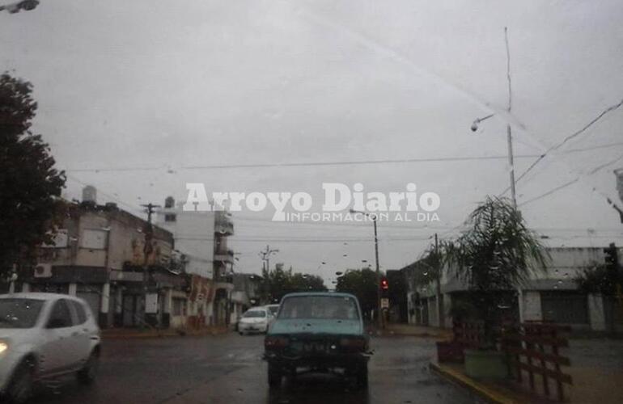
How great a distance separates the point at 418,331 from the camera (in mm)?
40062

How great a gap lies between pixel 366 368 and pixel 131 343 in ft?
54.9

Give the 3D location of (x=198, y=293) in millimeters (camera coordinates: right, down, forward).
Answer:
(-9389, 7639, 54906)

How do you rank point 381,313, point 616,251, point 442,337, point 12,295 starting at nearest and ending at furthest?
point 12,295 < point 616,251 < point 442,337 < point 381,313

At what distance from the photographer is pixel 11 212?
1559cm

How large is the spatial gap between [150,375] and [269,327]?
3077 millimetres

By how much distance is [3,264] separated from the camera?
1733 cm

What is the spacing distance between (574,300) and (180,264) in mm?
32340

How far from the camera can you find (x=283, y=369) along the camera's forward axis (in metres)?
10.9

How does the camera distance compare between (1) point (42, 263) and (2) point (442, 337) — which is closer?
(2) point (442, 337)

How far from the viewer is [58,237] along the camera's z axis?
3909cm

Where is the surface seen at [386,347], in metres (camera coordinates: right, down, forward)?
(2.59, 5.06, 22.88)

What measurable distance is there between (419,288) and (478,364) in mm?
38969

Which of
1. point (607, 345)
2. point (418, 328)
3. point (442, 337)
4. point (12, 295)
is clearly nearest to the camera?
point (12, 295)

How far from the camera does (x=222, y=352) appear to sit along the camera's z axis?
19.9 metres

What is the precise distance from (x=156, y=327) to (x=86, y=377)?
31.9 meters

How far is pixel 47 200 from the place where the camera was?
16.3 meters

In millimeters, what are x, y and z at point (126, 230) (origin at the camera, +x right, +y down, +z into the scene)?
(-12884, 2002, 46000)

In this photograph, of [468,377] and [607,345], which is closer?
[468,377]

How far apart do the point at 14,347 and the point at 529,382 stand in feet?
26.2

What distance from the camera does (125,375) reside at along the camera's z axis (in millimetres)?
12977

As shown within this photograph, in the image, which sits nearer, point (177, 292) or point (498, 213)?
point (498, 213)

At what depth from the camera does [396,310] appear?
6469 centimetres
